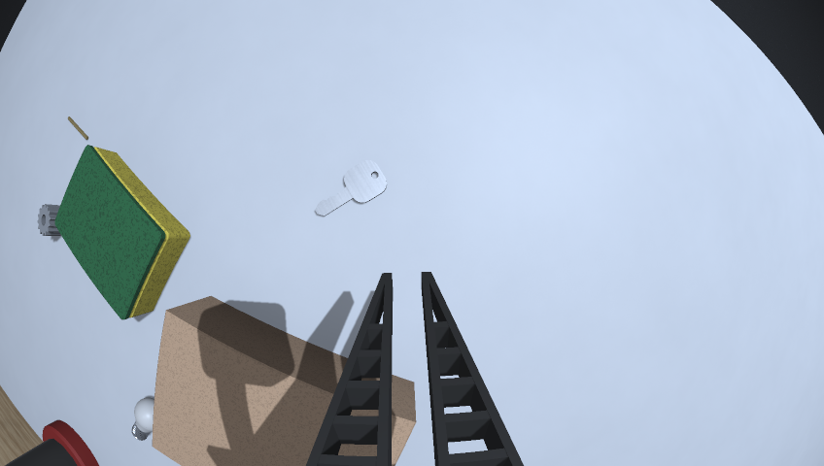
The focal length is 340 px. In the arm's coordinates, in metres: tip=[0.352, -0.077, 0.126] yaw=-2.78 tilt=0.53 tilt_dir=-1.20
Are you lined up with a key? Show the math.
Key: at (356, 187)
Where the gripper would land: (407, 266)
Offset right in the image ≈ -0.026 m
Offset up in the image ≈ 0.044 m
Image right, in the arm's axes = (cos(yaw), sin(yaw)) = (cos(-2.78), sin(-2.78)) = (-0.935, -0.354)
Image up, in the arm's axes = (-sin(yaw), cos(yaw)) = (0.354, -0.935)
Move = offset right · image right + offset up · image up = -0.026 · (-0.935, -0.354) + 0.044 · (0.354, -0.935) = (0.040, -0.032) m
Target = tip + move = (0.352, -0.077) + (0.040, -0.032) = (0.392, -0.109) m
Distance to move = √(0.040² + (-0.032)²) = 0.051 m
Lined up (within 0.02 m)? 0.051 ≥ 0.02, so no
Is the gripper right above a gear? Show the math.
Gear: at (48, 219)
Where the gripper would land: (407, 266)
Offset right in the image ≈ -0.281 m
Offset up in the image ≈ 0.038 m
Image right, in the arm's axes = (cos(yaw), sin(yaw)) = (cos(-2.78), sin(-2.78)) = (-0.935, -0.354)
Image up, in the arm's axes = (-sin(yaw), cos(yaw)) = (0.354, -0.935)
Move = offset right · image right + offset up · image up = -0.281 · (-0.935, -0.354) + 0.038 · (0.354, -0.935) = (0.276, 0.064) m
Target = tip + move = (0.352, -0.077) + (0.276, 0.064) = (0.628, -0.013) m
Distance to move = √(0.276² + 0.064²) = 0.283 m
Lined up (within 0.02 m)? 0.283 ≥ 0.02, so no
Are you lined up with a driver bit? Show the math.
Driver bit: at (78, 128)
Where the gripper would land: (407, 266)
Offset right in the image ≈ -0.267 m
Offset up in the image ≈ 0.113 m
Image right, in the arm's axes = (cos(yaw), sin(yaw)) = (cos(-2.78), sin(-2.78)) = (-0.935, -0.354)
Image up, in the arm's axes = (-sin(yaw), cos(yaw)) = (0.354, -0.935)
Move = offset right · image right + offset up · image up = -0.267 · (-0.935, -0.354) + 0.113 · (0.354, -0.935) = (0.290, -0.011) m
Target = tip + move = (0.352, -0.077) + (0.290, -0.011) = (0.642, -0.088) m
Distance to move = √(0.290² + (-0.011)²) = 0.290 m
Lined up (within 0.02 m)? 0.290 ≥ 0.02, so no
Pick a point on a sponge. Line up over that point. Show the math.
Sponge: at (120, 232)
Where the gripper would land: (407, 266)
Offset right in the image ≈ -0.167 m
Offset up in the image ≈ 0.024 m
Image right, in the arm's axes = (cos(yaw), sin(yaw)) = (cos(-2.78), sin(-2.78)) = (-0.935, -0.354)
Image up, in the arm's axes = (-sin(yaw), cos(yaw)) = (0.354, -0.935)
Move = offset right · image right + offset up · image up = -0.167 · (-0.935, -0.354) + 0.024 · (0.354, -0.935) = (0.165, 0.037) m
Target = tip + move = (0.352, -0.077) + (0.165, 0.037) = (0.517, -0.040) m
Distance to move = √(0.165² + 0.037²) = 0.169 m
Lined up before moving (within 0.02 m)? 0.169 ≥ 0.02, so no
